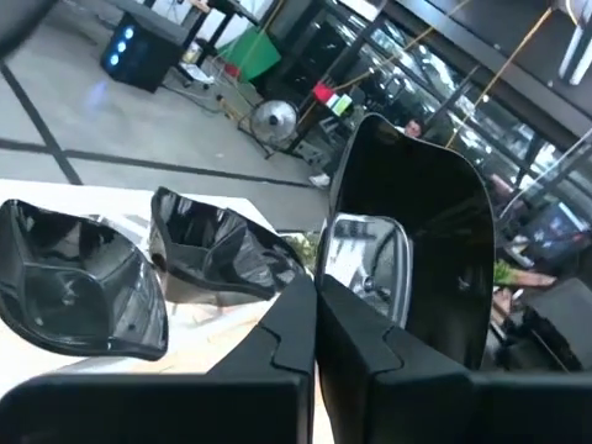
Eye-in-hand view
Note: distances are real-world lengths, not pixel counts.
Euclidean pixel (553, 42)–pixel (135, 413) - 4.55 m.
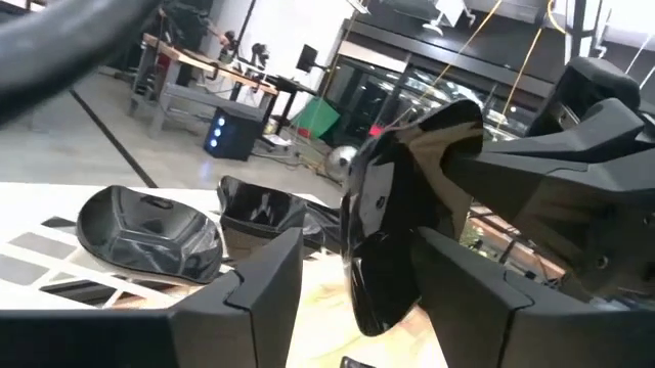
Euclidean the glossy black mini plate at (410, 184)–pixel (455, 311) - 0.06 m.
